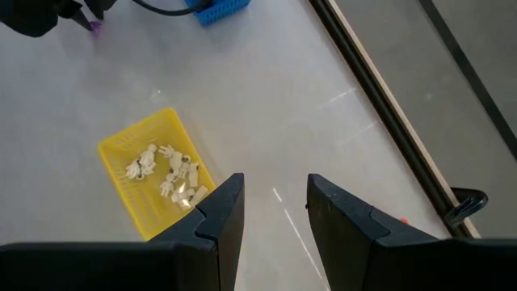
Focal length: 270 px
Projected onto the approach axis, the distance from the fingertips to the yellow basket at (155, 212) comes to 229 mm.
Measured against the claw, the yellow basket at (155, 212) lies left.
For pointing at the yellow basket at (155, 212), the required shift in the wrist image is down.
